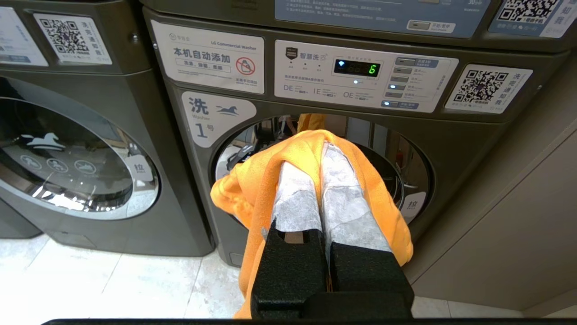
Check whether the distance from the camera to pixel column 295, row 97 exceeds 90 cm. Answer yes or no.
No
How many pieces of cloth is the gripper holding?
It is holding one piece of cloth.
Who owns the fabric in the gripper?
The photo can't show who owns the fabric.
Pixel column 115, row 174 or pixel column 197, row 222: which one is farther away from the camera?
pixel column 197, row 222
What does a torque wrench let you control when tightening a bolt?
How much torque is applied
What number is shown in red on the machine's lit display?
The number is green, not red; it's a 6.
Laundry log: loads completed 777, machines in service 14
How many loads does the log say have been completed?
777 loads
